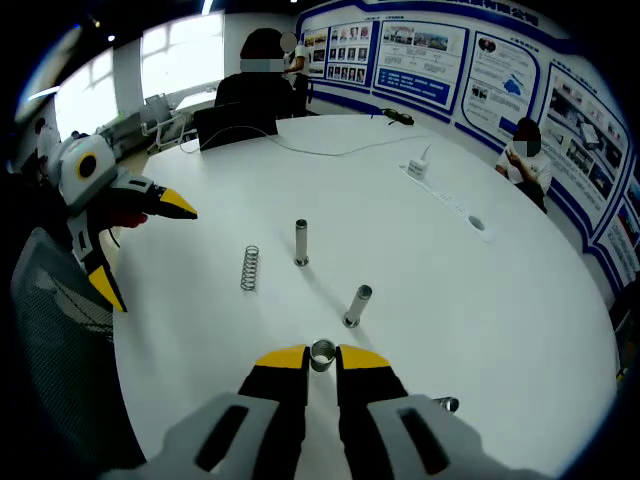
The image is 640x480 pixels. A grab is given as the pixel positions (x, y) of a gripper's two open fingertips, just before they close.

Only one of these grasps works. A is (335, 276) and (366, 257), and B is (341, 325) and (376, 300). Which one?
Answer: B

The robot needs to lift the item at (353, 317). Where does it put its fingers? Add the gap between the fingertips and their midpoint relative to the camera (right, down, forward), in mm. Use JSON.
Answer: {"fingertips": [[339, 300], [374, 316]], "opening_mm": 33, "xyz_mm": [29, 53, 174]}

